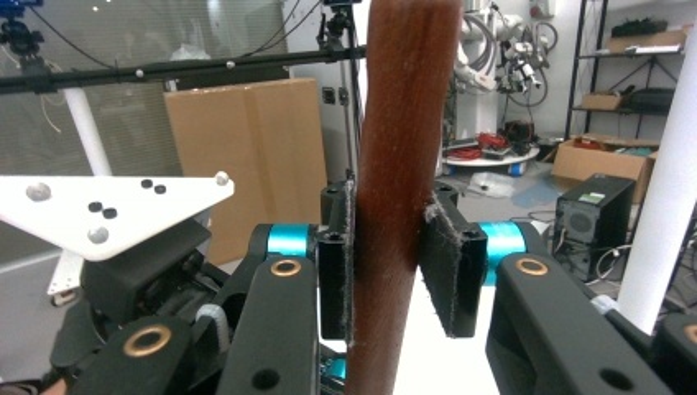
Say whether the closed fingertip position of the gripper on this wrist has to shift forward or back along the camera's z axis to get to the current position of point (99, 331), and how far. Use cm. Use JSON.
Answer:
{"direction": "forward", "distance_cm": 2.5}

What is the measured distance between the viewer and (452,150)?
9.173 ft

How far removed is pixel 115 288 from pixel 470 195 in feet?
8.200

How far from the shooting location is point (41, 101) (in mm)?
1975

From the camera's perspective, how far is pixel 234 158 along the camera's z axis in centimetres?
177.7

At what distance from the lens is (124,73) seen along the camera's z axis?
936 mm

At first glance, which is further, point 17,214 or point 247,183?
point 247,183

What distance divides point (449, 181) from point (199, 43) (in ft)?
6.462

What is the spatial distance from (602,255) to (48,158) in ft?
9.417

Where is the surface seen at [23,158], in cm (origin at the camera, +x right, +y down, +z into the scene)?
(-183.5, -21.3, 200.3)

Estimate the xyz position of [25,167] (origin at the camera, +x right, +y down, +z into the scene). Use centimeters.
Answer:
(-183.7, -16.8, 201.4)

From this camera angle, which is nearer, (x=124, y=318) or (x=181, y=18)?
(x=124, y=318)

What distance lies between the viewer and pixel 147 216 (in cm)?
12.3

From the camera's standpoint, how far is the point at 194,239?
14.1cm

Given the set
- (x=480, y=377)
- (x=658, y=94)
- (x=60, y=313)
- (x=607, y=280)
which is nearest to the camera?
(x=480, y=377)

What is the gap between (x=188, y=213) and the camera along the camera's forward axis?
5.24 inches

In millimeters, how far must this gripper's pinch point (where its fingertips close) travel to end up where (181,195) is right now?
79

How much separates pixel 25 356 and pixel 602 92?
3.553 m

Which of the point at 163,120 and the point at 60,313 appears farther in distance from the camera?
the point at 163,120

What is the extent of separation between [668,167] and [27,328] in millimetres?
2155

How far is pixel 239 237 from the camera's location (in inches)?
74.65

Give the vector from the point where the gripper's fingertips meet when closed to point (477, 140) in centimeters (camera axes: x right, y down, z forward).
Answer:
(98.9, -44.1, 266.5)

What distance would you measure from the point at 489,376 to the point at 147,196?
401mm

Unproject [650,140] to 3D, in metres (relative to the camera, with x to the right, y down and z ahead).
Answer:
(1.949, -0.362, 2.296)

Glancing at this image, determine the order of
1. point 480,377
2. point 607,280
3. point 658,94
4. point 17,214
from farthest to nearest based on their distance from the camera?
1. point 658,94
2. point 607,280
3. point 480,377
4. point 17,214

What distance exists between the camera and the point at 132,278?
119 mm

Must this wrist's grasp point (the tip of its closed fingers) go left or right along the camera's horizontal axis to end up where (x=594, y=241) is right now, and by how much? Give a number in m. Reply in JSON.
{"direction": "right", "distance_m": 0.956}
